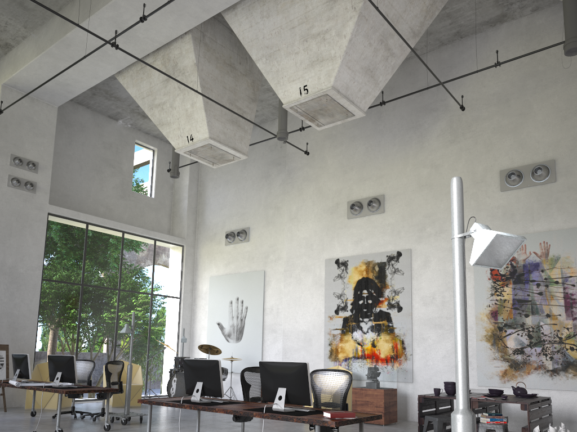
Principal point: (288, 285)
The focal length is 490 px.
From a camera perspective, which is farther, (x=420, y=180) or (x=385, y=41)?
(x=420, y=180)

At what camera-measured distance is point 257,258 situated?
14.9m

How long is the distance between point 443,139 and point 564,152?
8.31 feet

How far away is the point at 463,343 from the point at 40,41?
12.3 metres

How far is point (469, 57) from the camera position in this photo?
36.3 feet

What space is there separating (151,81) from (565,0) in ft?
26.6

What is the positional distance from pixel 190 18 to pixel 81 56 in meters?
2.97

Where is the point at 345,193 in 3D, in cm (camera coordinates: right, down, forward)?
(146, -233, 1265)

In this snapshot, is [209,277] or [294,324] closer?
[294,324]

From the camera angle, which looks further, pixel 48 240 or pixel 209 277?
pixel 48 240

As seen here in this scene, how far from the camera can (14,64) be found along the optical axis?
11.8 meters

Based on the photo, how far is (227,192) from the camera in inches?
633

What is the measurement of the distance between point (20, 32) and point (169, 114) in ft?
13.4

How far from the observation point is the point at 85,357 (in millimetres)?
35162

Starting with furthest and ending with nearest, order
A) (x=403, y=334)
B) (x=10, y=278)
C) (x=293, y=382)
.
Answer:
(x=10, y=278) > (x=403, y=334) > (x=293, y=382)

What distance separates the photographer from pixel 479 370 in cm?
1005

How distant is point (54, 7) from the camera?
34.4 ft

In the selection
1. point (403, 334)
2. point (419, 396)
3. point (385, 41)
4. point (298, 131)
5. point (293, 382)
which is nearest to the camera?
point (293, 382)

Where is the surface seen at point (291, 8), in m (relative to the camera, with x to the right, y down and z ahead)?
(0.04, -4.89, 8.74)

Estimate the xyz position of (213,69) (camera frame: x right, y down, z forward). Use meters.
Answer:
(-1.60, -4.60, 10.55)

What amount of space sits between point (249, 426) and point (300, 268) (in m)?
5.03

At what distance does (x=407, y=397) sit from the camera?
430 inches

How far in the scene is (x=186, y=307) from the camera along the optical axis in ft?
53.1
